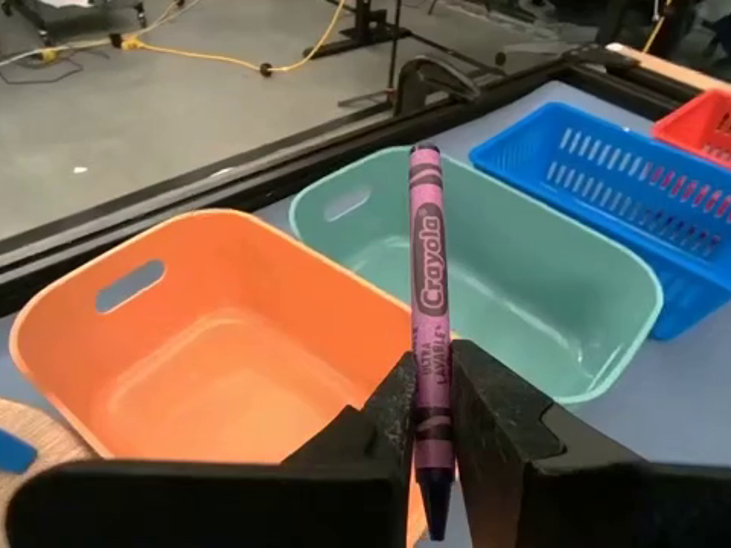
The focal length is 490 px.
Quick one: the point at (x=261, y=73) nearer the lens than the point at (x=424, y=289)?
No
Depth reading at the point at (x=485, y=519)?
7.1 centimetres
depth of the point at (x=38, y=215)
158.8 centimetres
Report the depth value at the point at (x=252, y=181).
31.7 centimetres
Say the depth of the point at (x=287, y=276).
21.8 centimetres
